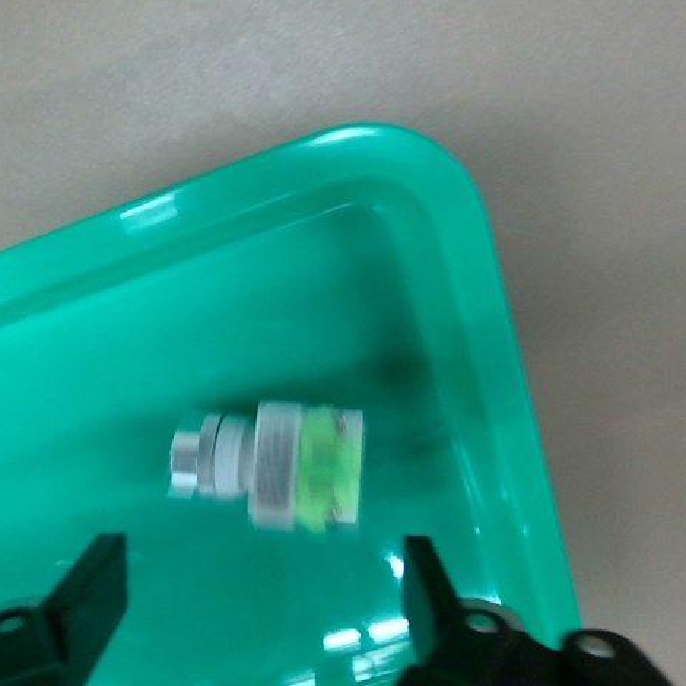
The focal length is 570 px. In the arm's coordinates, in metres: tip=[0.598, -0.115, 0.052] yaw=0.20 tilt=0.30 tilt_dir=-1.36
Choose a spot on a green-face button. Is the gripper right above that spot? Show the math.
Green-face button: at (275, 464)
Spot straight below the gripper: (268, 507)
Offset right in the picture ≈ 0.002 m
Offset up in the picture ≈ 0.012 m
Picture right, in the arm's axes = (cos(yaw), sin(yaw)) = (cos(0.20), sin(0.20)) = (0.980, 0.199)
Picture up, in the arm's axes = (-sin(yaw), cos(yaw)) = (-0.199, 0.980)
Move = offset right · picture right + offset up · picture up = 0.002 · (0.980, 0.199) + 0.012 · (-0.199, 0.980) = (0.000, 0.012) m
New position = tip + move = (0.598, -0.115) + (0.000, 0.012) = (0.598, -0.103) m
Length of the move = √(0.000² + 0.012²) = 0.012 m
Lined up (within 0.02 m)? 0.012 < 0.02, so yes
